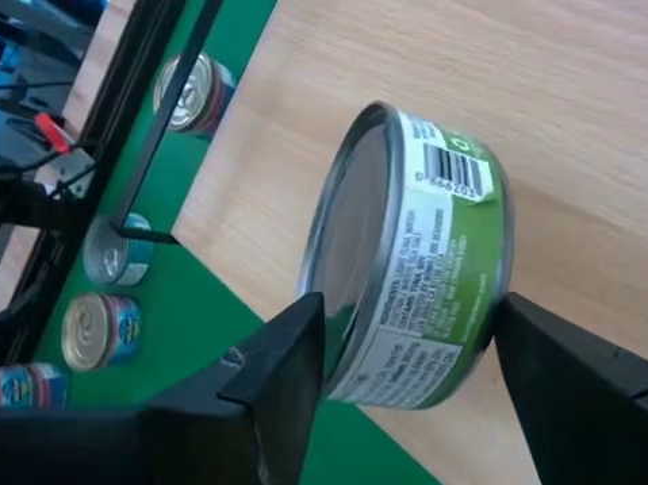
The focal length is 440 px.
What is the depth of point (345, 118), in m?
0.196
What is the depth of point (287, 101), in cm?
21.5
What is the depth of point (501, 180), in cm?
10.9
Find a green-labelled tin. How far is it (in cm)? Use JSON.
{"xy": [413, 270], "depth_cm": 9.4}
